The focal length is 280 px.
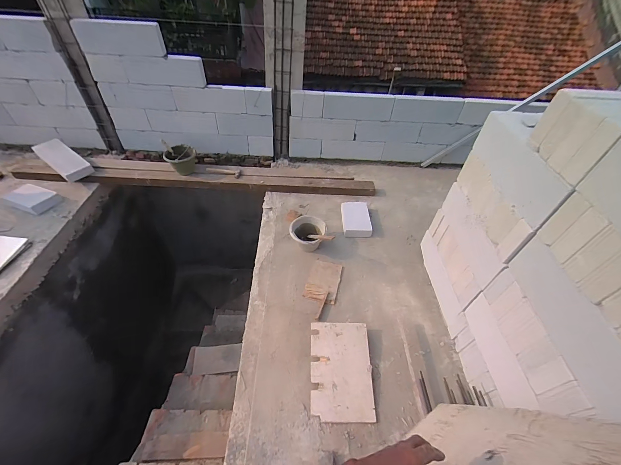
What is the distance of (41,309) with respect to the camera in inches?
71.64

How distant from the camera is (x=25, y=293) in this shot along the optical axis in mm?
1709

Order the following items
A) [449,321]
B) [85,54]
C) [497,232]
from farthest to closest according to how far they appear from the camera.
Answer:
[85,54], [449,321], [497,232]

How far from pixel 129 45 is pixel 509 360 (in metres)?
2.936

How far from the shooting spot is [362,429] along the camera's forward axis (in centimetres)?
122.3

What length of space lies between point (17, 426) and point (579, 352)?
2.862 meters

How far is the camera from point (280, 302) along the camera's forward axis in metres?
1.646

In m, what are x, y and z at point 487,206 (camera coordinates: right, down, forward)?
(0.853, -0.123, 1.342)

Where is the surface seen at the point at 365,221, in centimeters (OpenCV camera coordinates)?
(41.7, -8.3, 210.2)

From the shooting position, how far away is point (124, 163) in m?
2.346

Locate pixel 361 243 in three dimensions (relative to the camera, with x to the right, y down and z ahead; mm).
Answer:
(384, 80, 2083)

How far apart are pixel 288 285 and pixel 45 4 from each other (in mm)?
2383

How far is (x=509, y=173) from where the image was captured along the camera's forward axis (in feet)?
4.007

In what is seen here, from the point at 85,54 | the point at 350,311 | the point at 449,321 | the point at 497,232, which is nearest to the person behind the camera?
the point at 497,232

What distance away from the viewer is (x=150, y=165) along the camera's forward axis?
7.565 feet

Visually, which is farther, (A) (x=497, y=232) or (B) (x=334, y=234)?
(B) (x=334, y=234)

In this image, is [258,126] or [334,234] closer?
[334,234]

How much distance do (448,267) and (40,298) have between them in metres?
2.571

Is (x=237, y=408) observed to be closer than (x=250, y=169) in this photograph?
Yes

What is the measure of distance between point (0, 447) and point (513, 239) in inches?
115.62

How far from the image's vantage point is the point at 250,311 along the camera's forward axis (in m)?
1.626

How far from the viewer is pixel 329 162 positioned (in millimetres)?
2828

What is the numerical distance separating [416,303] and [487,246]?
0.562 m
